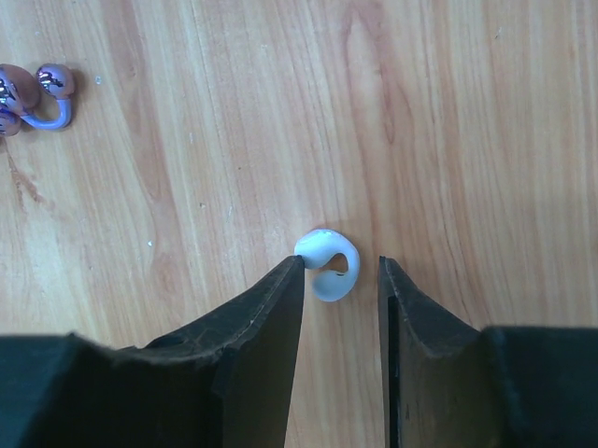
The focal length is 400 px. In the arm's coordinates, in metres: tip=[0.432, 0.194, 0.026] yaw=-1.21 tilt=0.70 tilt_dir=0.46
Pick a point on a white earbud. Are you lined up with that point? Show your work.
White earbud: at (330, 265)
Spot straight below the gripper: (338, 266)
Error right in the image ≈ -0.003 m
Error up in the image ≈ 0.000 m
Image right, in the arm's axes = (cos(yaw), sin(yaw)) = (cos(-1.21), sin(-1.21)) = (0.353, -0.936)
Image up, in the arm's axes = (-sin(yaw), cos(yaw)) = (0.936, 0.353)
Move = error right × image right + error up × image up = -0.003 × (0.353, -0.936) + 0.000 × (0.936, 0.353) = (-0.001, 0.003) m
Target = tip + move = (0.432, 0.194) + (-0.001, 0.003) = (0.431, 0.197) m
Distance to move = √((-0.001)² + 0.003²) = 0.003 m
Lined up (within 0.02 m)? 0.003 < 0.02, so yes
